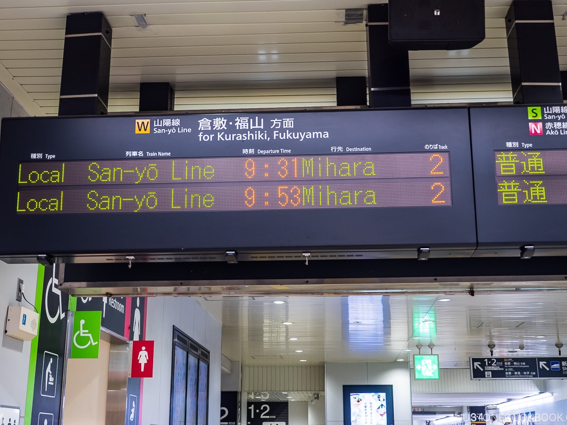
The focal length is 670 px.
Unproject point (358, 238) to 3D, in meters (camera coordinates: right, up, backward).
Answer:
(0.31, -0.11, -2.80)

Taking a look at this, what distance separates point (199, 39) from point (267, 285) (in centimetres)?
133

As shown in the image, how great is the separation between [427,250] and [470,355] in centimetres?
1274

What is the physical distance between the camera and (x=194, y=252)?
9.28 feet

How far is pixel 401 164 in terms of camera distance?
9.49 ft

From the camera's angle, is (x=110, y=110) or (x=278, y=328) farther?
(x=278, y=328)

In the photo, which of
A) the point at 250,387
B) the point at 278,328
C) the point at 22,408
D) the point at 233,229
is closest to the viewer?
the point at 233,229

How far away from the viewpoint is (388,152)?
2.91 m

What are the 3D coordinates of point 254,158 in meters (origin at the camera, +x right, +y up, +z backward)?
(-0.13, 0.24, -2.92)

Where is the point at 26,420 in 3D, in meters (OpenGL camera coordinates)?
(-1.60, -1.29, -4.12)

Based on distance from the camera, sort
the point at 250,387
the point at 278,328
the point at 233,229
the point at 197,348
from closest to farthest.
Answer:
the point at 233,229 → the point at 197,348 → the point at 278,328 → the point at 250,387

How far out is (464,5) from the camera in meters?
2.93

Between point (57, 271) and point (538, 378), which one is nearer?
point (57, 271)

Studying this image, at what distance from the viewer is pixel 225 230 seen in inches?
112

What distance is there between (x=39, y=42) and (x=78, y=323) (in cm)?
225

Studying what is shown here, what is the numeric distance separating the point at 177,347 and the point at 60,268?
16.5 feet

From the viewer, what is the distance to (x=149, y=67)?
378 centimetres

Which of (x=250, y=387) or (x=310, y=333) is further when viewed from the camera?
(x=250, y=387)

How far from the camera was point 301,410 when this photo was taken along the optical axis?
26.5 m

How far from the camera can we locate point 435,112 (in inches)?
117

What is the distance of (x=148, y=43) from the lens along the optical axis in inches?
139

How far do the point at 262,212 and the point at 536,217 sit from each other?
3.76 feet

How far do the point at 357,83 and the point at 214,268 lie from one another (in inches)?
55.0
